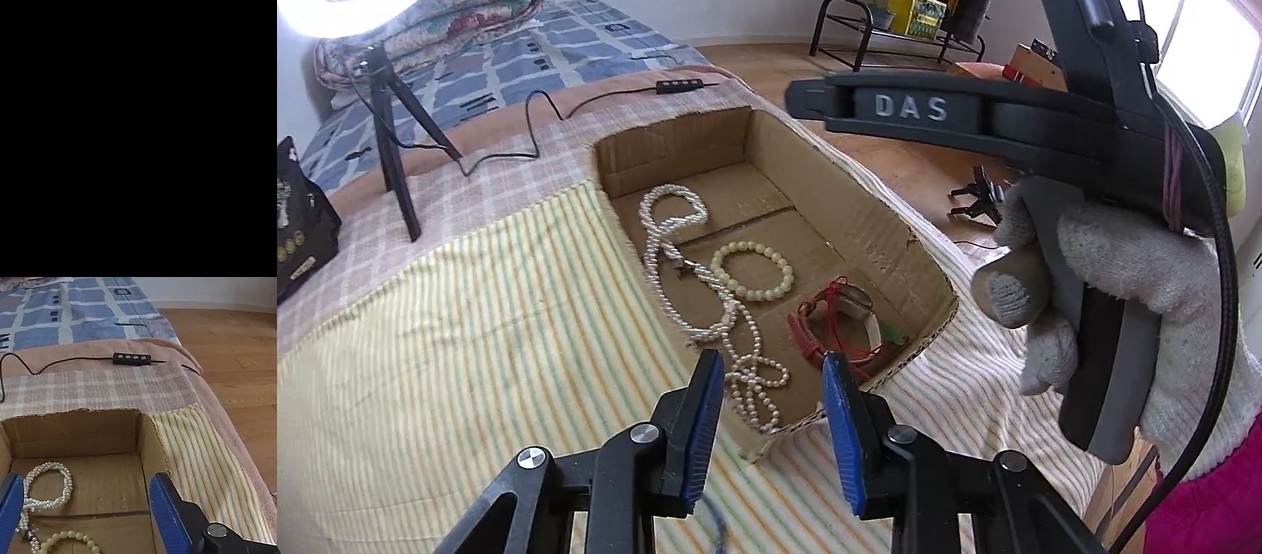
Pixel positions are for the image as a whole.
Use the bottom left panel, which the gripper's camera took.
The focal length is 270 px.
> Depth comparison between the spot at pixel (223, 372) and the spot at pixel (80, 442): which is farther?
It's the spot at pixel (223, 372).
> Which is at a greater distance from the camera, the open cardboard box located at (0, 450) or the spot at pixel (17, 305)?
The spot at pixel (17, 305), it's more distant.
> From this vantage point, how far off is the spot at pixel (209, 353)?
Approximately 47 inches.
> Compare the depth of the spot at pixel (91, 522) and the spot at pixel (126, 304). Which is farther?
Farther: the spot at pixel (126, 304)
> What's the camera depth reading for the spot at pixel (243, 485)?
11 inches from the camera.
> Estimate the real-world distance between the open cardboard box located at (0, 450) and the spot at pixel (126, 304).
25 inches
